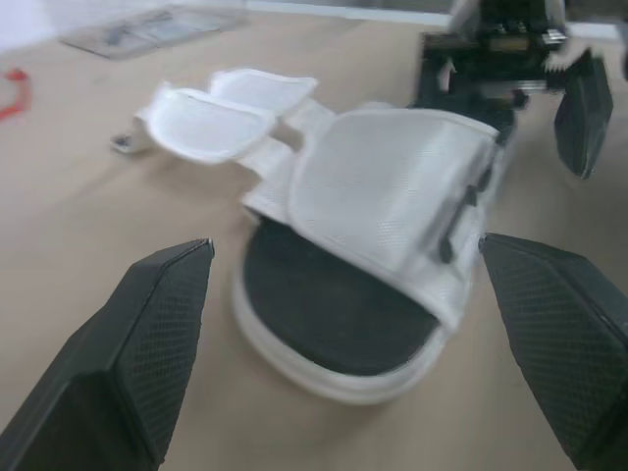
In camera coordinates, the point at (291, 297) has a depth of 0.149 m.
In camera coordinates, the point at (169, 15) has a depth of 0.585 m.
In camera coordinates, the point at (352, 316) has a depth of 0.143 m.
